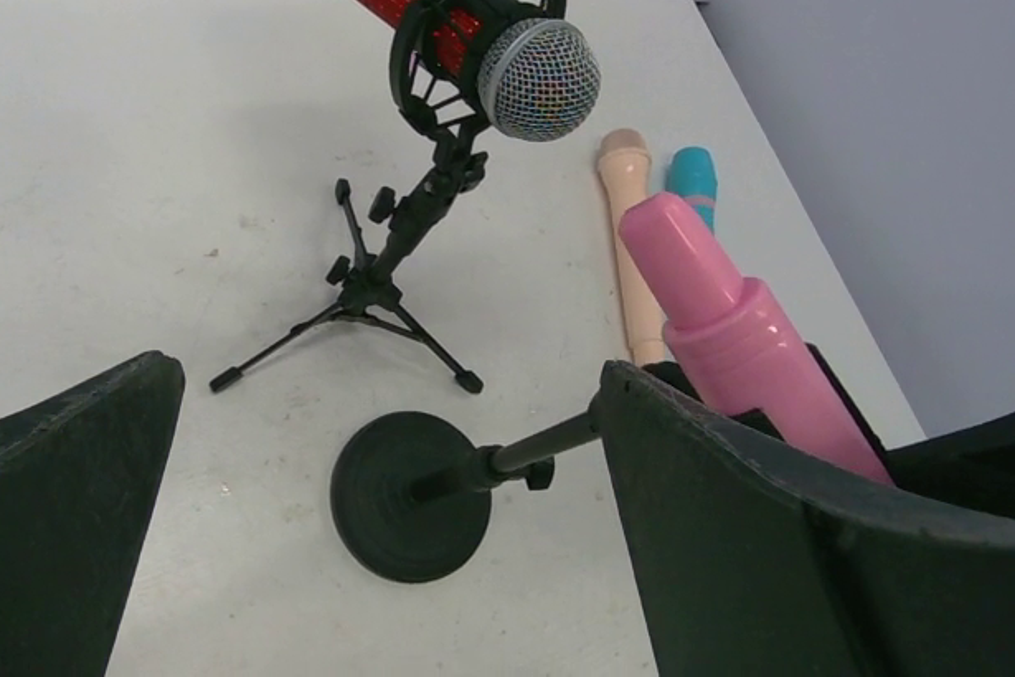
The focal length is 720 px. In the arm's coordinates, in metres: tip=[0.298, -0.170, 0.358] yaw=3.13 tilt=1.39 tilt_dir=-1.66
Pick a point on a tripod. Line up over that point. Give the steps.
Tripod: pixel (363, 271)
Where the gripper would land: (195, 562)
Offset right in the image ≈ 0.075 m
Offset up in the image ≈ 0.181 m
Image right, in the arm's axes = (cos(yaw), sin(yaw)) = (cos(3.13), sin(3.13)) = (-1.000, 0.012)
Image up, in the arm's axes = (-sin(yaw), cos(yaw)) = (-0.012, -1.000)
Move = offset right × image right + offset up × image up = 0.075 × (-1.000, 0.012) + 0.181 × (-0.012, -1.000) = (-0.077, -0.180) m
Goal = tip + move = (0.298, -0.170) + (-0.077, -0.180) = (0.221, -0.350) m
Distance to move = √((-0.077)² + (-0.180)²) = 0.196 m
Lined up before the move (within 0.02 m)? 0.196 ≥ 0.02, so no
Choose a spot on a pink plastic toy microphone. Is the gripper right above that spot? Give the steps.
Pink plastic toy microphone: pixel (731, 339)
Where the gripper would land: (195, 562)
Offset right in the image ≈ 0.113 m
Offset up in the image ≈ 0.032 m
Image right, in the arm's axes = (cos(yaw), sin(yaw)) = (cos(3.13), sin(3.13)) = (-1.000, 0.012)
Image up, in the arm's axes = (-sin(yaw), cos(yaw)) = (-0.012, -1.000)
Move = offset right × image right + offset up × image up = 0.113 × (-1.000, 0.012) + 0.032 × (-0.012, -1.000) = (-0.113, -0.031) m
Goal = tip + move = (0.298, -0.170) + (-0.113, -0.031) = (0.185, -0.201) m
Distance to move = √((-0.113)² + (-0.031)²) = 0.117 m
Lined up (within 0.02 m)? 0.117 ≥ 0.02, so no
